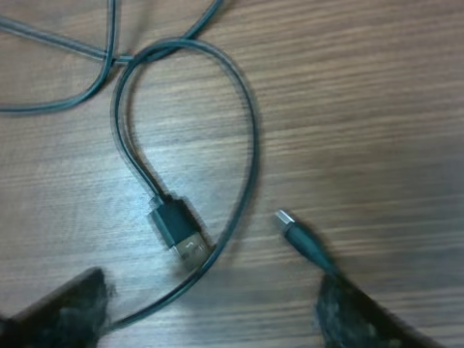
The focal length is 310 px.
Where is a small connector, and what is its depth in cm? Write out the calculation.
Pixel: (176, 222)
Opposite edges: (162, 198), (200, 265)
Apparent size = √((200 − 162)² + (265 − 198)²) = 77 px
True size ≈ 3.4 cm
Depth = focal length × true size / apparent size = 310 × 3.4 / 77 = 13.7 cm
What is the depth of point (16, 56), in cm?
15.8
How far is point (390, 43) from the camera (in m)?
0.131
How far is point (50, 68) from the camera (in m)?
0.155
